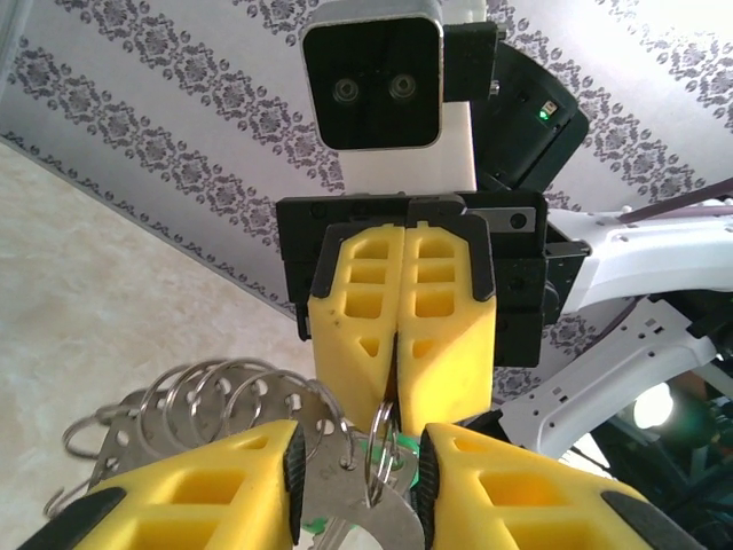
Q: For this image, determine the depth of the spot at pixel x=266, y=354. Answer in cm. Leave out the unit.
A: 56.8
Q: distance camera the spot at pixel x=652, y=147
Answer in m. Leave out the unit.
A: 0.645
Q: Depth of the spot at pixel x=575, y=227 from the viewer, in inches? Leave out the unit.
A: 12.0
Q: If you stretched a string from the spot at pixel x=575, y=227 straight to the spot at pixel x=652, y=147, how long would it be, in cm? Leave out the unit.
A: 46.5
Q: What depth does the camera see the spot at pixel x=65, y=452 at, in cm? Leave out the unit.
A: 33.0
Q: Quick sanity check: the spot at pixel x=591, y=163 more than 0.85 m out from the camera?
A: No
